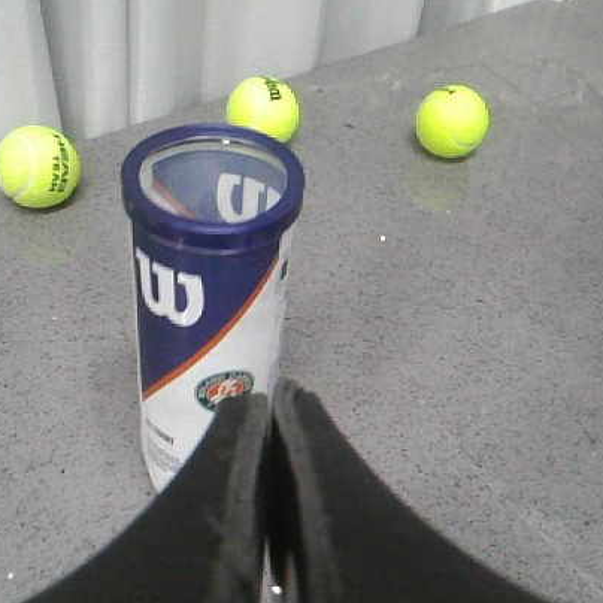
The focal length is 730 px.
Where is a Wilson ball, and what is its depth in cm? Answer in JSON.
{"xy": [36, 164], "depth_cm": 56.6}
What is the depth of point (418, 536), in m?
0.07
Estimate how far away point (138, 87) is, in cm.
69.5
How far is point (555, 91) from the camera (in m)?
0.82
